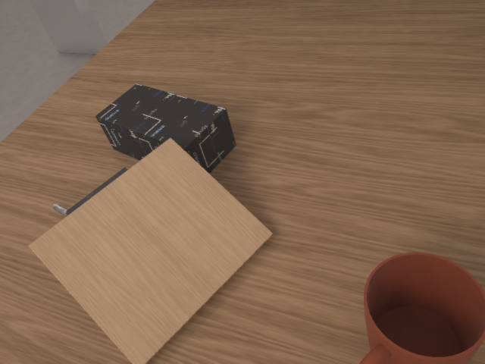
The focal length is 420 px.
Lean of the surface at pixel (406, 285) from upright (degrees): 4
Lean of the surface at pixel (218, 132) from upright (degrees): 0
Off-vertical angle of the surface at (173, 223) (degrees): 63
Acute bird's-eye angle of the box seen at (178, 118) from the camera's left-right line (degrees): 36
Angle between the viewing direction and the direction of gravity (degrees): 45
